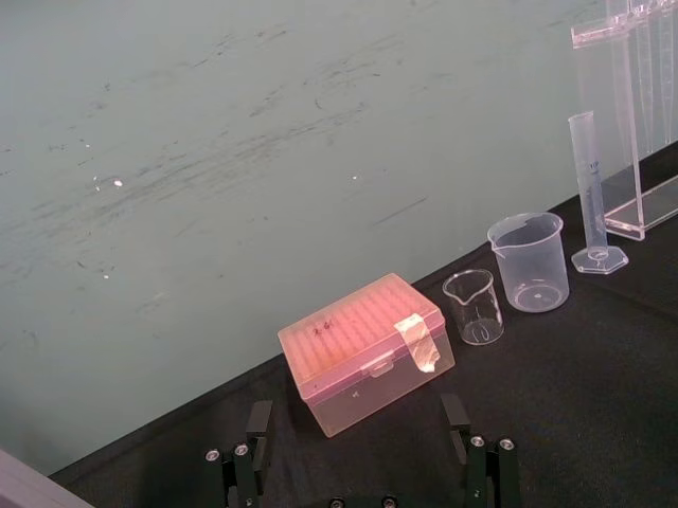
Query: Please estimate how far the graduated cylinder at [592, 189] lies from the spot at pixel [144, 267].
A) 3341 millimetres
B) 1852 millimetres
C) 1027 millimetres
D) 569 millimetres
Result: D
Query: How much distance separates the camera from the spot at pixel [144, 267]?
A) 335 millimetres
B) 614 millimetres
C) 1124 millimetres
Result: B
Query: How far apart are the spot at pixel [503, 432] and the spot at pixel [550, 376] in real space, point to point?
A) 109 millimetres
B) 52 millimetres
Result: B
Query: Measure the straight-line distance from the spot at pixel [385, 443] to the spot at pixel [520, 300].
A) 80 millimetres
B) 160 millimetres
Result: B
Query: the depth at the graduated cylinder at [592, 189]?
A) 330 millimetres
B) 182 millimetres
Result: A
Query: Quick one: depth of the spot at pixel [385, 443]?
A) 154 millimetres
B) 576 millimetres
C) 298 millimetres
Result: C
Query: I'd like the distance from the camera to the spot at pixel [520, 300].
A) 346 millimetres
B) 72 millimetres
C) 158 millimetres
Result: A
